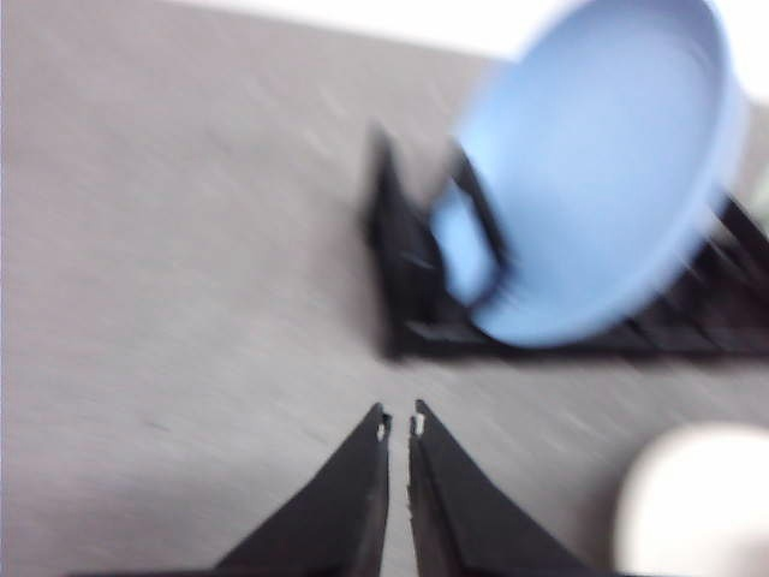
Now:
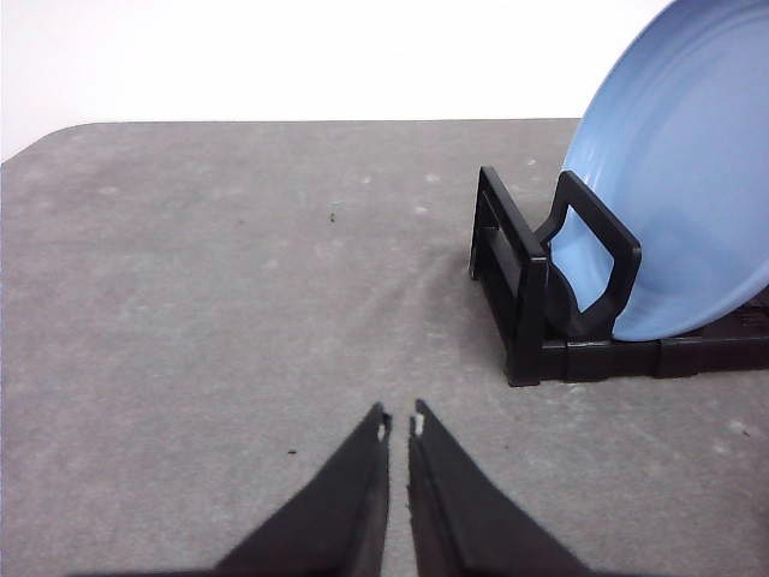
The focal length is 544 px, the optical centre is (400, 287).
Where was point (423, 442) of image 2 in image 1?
on the gripper
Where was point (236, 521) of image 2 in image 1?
[95, 497]
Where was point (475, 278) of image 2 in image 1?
[367, 242]
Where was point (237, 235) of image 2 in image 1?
[115, 156]
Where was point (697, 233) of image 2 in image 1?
[569, 246]
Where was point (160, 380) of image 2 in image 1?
[17, 333]
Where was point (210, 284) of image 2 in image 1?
[80, 217]
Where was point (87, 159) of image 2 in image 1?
out of view
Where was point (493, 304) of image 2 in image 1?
[380, 276]
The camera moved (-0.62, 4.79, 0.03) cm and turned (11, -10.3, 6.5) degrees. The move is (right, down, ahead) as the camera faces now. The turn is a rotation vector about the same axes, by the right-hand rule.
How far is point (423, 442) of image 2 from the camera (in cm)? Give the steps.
Same point in image 1: it moves with the camera, so can't triangulate
Depth by eye ≈ 10.2 cm
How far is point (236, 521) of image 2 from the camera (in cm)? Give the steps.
Same point in image 1: (95, 497)
Lens distortion: small
Without the rotation = (95, 497) rotated by (-11, 10.3, -6.5) degrees = (221, 635)
Parallax in y = 635 - 521 = 114 px
Pixels from centre = 635 - 287 = 348 px
Depth = (focal length × move down - pixels from centre × move ahead) / parallax = (544 × 4.79 - 348 × 0.03) / 114 = (2605.76 - 10.44) / 114 = 2595.32 / 114 = 22.8 cm
